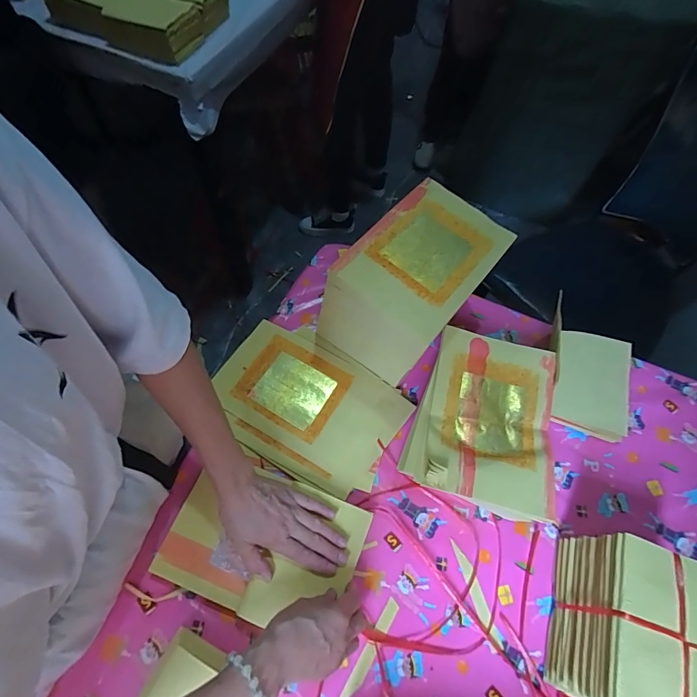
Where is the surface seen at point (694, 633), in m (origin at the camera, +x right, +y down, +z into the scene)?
(0.343, 0.283, 0.406)

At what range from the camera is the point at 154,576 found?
509 millimetres

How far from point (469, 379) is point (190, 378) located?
35.3cm

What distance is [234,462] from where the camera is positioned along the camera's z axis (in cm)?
46.5

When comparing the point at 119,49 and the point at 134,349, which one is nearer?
the point at 134,349

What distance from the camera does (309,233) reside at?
1.692m

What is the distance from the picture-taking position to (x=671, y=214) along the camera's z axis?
4.436 feet

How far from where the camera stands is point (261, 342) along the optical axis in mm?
667

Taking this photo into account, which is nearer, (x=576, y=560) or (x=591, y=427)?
(x=576, y=560)

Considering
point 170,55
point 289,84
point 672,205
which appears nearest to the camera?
point 170,55

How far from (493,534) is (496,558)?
0.097 feet

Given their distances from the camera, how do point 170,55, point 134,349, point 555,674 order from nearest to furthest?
point 134,349, point 555,674, point 170,55

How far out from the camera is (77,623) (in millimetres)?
380

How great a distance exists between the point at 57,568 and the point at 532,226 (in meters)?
1.850

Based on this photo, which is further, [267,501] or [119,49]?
[119,49]

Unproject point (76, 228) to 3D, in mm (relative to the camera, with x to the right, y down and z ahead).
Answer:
(-185, -82, 279)

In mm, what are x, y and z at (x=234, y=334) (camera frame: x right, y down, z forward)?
(-413, -49, 1486)

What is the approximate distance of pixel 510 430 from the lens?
0.534 metres

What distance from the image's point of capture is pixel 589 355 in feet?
2.157

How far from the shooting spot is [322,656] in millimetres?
401

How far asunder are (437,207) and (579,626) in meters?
0.548

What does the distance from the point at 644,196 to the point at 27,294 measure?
62.76 inches

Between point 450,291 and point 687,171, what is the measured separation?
1109 millimetres
